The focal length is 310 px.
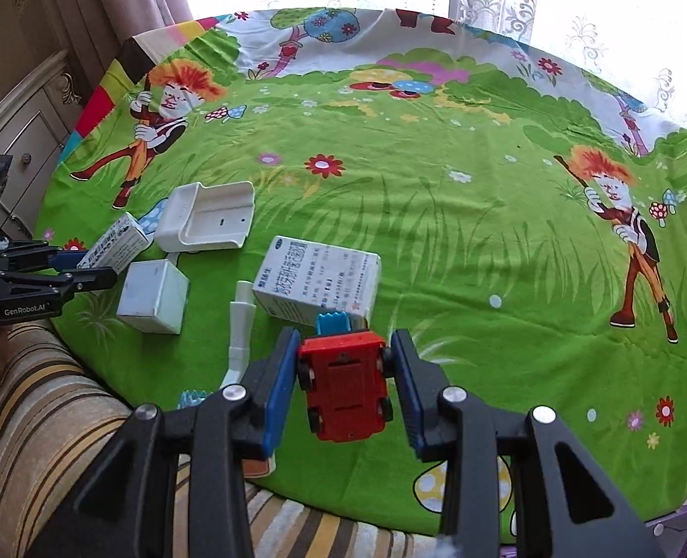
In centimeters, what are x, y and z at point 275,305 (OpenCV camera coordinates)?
(-4.1, 1.6, 18.2)

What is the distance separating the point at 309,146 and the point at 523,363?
0.892ft

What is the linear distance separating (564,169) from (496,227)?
0.486 ft

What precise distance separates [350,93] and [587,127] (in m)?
0.350

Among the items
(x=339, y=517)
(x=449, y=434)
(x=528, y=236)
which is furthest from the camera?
(x=528, y=236)

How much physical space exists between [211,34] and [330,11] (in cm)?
21.7

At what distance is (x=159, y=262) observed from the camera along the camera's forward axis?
0.622ft

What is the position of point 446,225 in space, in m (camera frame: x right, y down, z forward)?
(0.082, -0.042, 0.231)

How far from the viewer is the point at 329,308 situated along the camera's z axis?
16.5cm

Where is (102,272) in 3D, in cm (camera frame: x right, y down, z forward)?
(-19.0, -0.1, 18.7)

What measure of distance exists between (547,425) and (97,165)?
46.0 centimetres

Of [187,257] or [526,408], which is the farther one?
[187,257]

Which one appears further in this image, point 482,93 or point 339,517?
point 482,93

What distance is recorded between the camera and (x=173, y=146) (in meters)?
0.316

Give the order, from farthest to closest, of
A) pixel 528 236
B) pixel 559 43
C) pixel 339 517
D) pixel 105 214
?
pixel 559 43 > pixel 105 214 > pixel 528 236 > pixel 339 517

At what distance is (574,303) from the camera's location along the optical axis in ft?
0.625

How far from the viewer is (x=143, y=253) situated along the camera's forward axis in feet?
0.772

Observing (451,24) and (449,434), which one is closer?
(449,434)

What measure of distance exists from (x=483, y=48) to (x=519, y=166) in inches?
10.85

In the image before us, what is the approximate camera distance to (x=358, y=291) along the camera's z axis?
167 mm

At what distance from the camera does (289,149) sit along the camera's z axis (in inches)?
11.34

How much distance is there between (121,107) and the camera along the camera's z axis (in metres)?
0.290

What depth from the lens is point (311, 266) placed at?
176 millimetres
